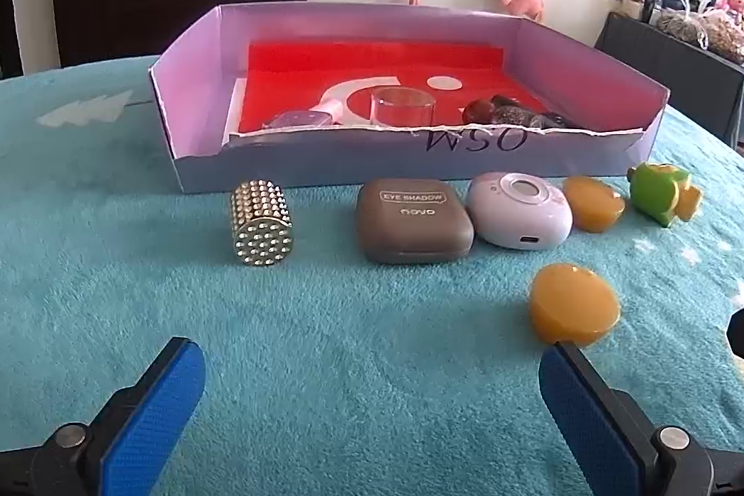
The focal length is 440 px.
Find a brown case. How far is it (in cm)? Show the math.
Location: (406, 219)
Opposite edges: (357, 221), (470, 221)
Size in pixels = 470 − 357 = 113 px
Real size ≈ 4.8 cm
Depth = focal length × real size ÷ size in pixels = 440 × 4.8 ÷ 113 = 18.7 cm
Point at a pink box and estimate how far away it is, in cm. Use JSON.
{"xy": [615, 103], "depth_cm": 29.3}
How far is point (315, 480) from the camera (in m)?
0.106
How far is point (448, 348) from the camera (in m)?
0.149
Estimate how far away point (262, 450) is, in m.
0.112
